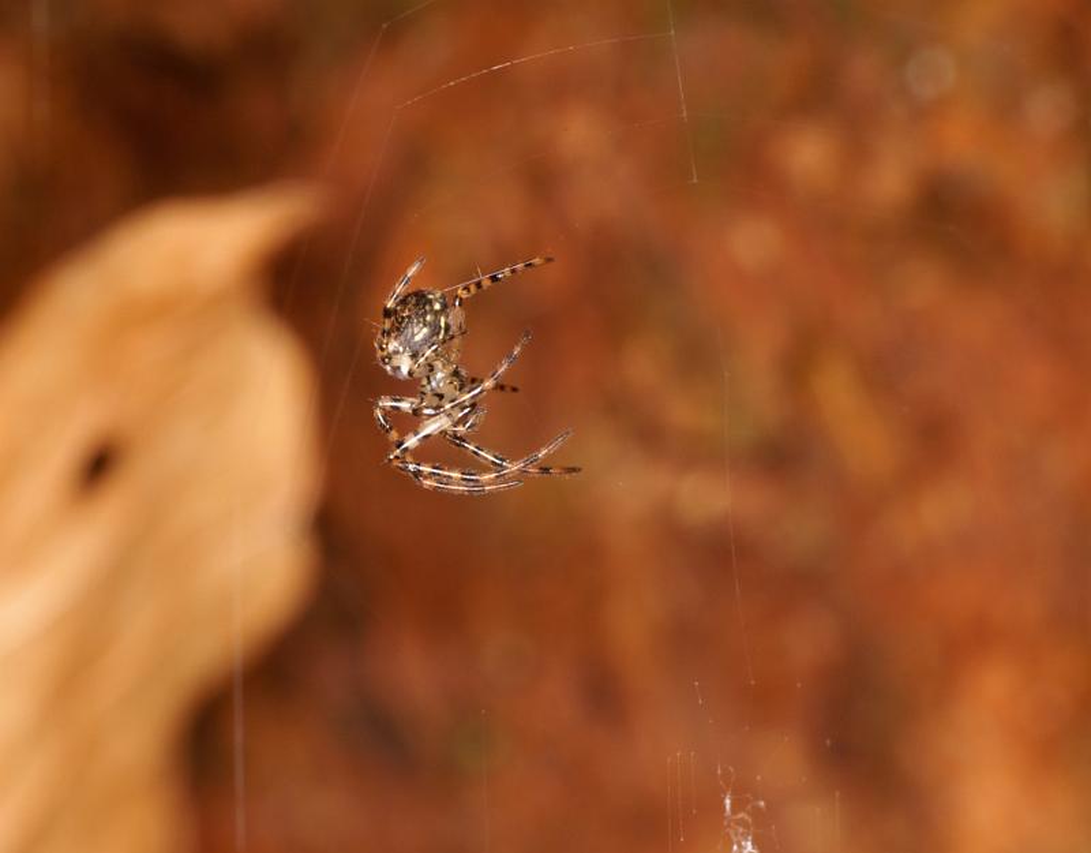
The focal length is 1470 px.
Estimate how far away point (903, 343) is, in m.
0.11
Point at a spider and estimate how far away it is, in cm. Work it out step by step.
Pixel: (446, 386)
Endpoints: (413, 264), (479, 493)
Span in the image = sqrt((479 - 413)^2 + (493 - 264)^2) = 238 px
Actual span: about 1.4 cm
Distance = focal length * actual span / span in the image = 1470 * 1.4 / 238 = 8.6 cm
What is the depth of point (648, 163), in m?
0.11
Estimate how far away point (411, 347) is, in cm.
8.6
